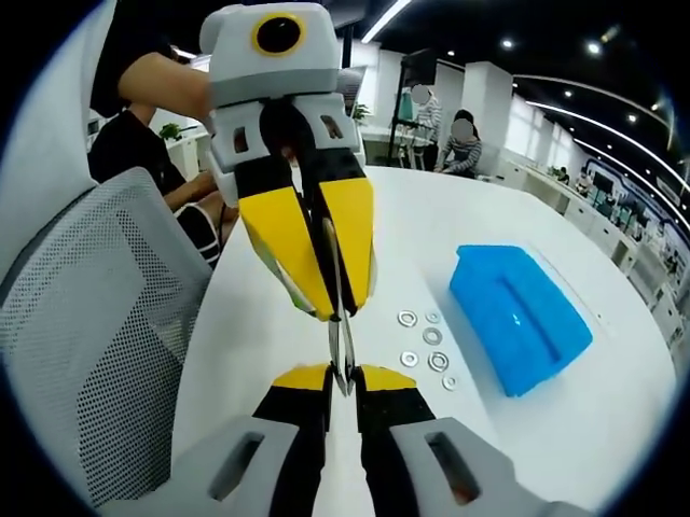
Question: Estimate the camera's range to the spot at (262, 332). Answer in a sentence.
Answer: In camera coordinates, the spot at (262, 332) has a depth of 18.3 cm.

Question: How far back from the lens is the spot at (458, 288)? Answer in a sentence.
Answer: The spot at (458, 288) lies at roughly 22.6 cm from the camera.

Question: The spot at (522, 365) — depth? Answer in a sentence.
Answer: The camera sees the spot at (522, 365) at a depth of 12.6 cm.

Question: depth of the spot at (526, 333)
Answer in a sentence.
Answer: The spot at (526, 333) is at a depth of 18.7 cm.

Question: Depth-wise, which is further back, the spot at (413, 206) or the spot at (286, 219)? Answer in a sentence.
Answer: Looking at the spot at (413, 206) and the spot at (286, 219), the one further back is the spot at (413, 206).

